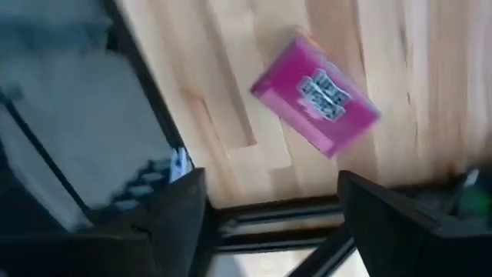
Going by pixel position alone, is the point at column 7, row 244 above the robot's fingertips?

No.

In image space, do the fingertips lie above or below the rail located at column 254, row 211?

In the picture, the fingertips are above the rail located at column 254, row 211.

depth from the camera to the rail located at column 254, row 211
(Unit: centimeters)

It's about 34.4 cm away.

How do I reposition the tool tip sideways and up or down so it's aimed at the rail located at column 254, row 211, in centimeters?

It needs 0.5 cm left and 15.8 cm down.

